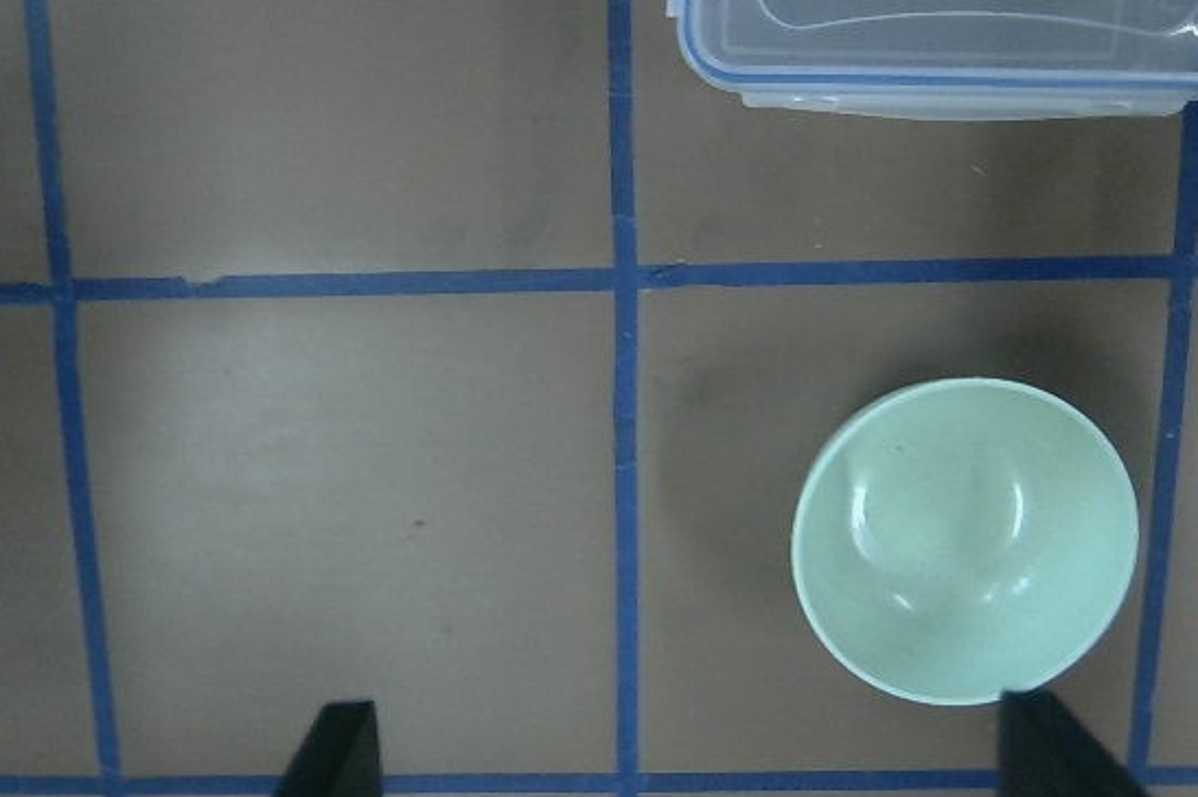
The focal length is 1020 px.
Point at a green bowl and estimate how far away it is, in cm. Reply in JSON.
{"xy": [964, 533], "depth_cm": 45.0}
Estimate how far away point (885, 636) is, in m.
0.43
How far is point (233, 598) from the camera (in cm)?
46.6
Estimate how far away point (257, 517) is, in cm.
45.9
